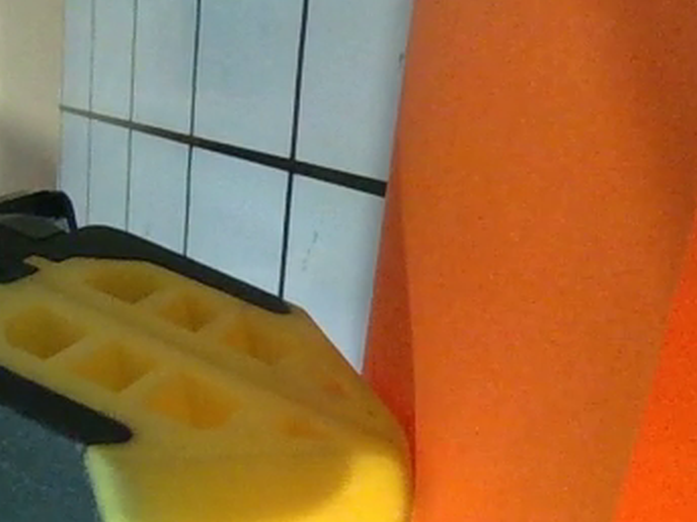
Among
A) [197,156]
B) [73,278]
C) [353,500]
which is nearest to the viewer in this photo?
[353,500]

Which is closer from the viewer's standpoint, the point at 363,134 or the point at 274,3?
the point at 363,134

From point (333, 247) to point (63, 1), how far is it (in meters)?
0.439

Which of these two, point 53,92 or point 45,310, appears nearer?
point 45,310

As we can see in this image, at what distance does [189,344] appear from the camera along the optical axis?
118 millimetres

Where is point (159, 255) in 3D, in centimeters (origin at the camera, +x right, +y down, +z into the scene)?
(-3.2, -0.1, 14.1)

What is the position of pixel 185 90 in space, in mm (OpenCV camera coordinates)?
(-65, -69, 342)

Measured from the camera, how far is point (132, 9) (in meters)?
0.417

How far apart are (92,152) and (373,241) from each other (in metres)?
0.349

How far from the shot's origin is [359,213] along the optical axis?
21.1 cm

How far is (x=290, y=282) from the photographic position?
249 millimetres

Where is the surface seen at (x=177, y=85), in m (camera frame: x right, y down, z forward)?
(-0.070, -0.073, 0.353)

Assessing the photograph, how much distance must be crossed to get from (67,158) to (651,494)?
0.524 meters

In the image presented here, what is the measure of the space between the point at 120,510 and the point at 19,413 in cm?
1.6

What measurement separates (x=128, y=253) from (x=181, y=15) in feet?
0.761

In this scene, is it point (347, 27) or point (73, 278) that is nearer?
point (73, 278)

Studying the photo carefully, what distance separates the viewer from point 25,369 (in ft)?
0.339

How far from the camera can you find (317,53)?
235mm

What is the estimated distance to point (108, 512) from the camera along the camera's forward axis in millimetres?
92

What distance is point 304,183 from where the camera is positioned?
0.241 meters

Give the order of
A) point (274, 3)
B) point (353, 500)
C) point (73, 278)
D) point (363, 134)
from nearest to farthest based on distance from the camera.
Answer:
1. point (353, 500)
2. point (73, 278)
3. point (363, 134)
4. point (274, 3)

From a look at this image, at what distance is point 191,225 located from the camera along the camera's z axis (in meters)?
0.337

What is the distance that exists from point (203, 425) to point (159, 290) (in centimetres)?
3.1
